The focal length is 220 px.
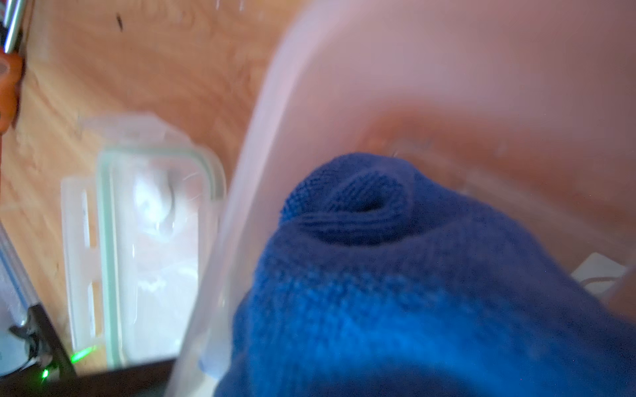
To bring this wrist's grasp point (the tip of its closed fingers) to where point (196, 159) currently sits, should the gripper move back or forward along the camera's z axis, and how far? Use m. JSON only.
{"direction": "forward", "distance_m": 0.046}

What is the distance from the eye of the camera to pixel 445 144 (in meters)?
0.081

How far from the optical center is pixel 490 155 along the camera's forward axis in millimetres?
76

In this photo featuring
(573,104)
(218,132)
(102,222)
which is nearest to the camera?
(573,104)

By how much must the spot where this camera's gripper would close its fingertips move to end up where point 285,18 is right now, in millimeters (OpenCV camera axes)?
(-13, -128, 11)

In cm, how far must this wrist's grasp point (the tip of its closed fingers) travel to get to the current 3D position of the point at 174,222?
11.8

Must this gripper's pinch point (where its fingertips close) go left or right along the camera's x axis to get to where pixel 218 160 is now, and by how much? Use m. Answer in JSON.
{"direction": "left", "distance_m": 0.056}

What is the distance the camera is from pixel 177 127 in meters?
0.148

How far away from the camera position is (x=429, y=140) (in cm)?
8.4

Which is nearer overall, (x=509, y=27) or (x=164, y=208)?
(x=509, y=27)

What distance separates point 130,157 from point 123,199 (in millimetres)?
34

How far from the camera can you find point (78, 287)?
0.237 meters

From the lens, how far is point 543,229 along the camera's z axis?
0.235 feet

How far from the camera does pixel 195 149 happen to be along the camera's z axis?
0.141 m

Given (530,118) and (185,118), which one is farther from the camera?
(185,118)

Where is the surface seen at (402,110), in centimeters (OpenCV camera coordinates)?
(3.6, -3.0, 8.7)

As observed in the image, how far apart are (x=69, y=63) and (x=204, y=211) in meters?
0.217

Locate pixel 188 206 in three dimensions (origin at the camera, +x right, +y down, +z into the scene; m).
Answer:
(-0.081, 0.008, 0.148)

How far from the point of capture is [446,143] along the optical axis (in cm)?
8.1

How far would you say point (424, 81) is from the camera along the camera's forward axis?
0.082m

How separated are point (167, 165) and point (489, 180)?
0.179m

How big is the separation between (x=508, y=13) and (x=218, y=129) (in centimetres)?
13.4

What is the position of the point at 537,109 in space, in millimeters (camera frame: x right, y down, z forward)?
(71, -25, 70)

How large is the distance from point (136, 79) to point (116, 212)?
0.103m

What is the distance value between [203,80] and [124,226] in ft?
0.449

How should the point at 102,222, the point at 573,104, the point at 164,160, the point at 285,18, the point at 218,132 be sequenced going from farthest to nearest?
the point at 102,222
the point at 164,160
the point at 218,132
the point at 285,18
the point at 573,104

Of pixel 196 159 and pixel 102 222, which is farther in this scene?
pixel 102 222
